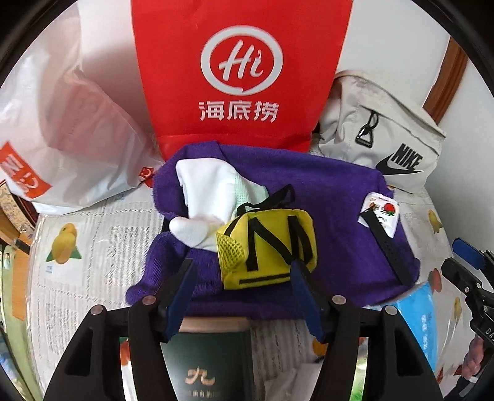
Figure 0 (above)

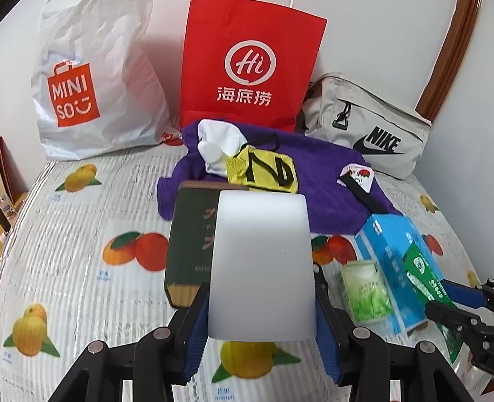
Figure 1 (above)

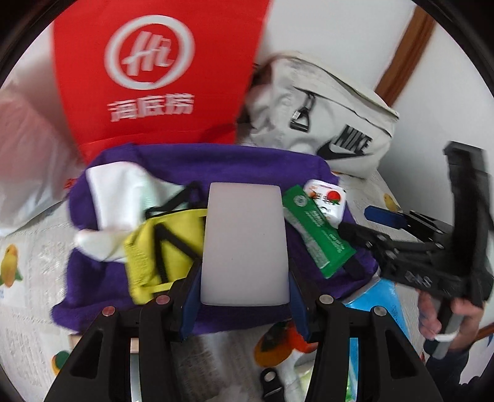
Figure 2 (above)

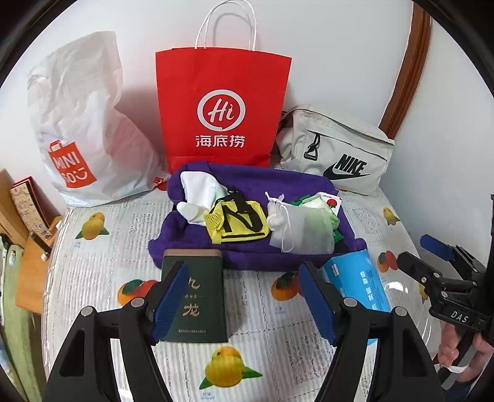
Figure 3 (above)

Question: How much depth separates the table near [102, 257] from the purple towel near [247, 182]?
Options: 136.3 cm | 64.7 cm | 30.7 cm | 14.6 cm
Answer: 14.6 cm

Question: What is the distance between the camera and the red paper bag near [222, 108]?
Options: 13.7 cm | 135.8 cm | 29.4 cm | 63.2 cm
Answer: 29.4 cm

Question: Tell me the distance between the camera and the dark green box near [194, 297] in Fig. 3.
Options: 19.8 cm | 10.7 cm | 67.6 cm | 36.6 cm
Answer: 19.8 cm

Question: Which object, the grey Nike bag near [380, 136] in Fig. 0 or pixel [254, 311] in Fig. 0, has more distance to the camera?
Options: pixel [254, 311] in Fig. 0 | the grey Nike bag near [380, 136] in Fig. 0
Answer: the grey Nike bag near [380, 136] in Fig. 0

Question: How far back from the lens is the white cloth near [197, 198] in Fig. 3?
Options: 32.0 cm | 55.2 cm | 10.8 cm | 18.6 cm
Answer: 32.0 cm

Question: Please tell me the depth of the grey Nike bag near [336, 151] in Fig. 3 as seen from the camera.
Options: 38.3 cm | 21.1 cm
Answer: 38.3 cm

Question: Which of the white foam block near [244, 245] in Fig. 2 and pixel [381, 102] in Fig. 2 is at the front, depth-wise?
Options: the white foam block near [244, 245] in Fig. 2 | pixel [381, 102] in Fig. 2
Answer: the white foam block near [244, 245] in Fig. 2

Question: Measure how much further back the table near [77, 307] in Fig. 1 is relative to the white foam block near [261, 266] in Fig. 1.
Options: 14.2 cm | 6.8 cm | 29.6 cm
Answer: 6.8 cm

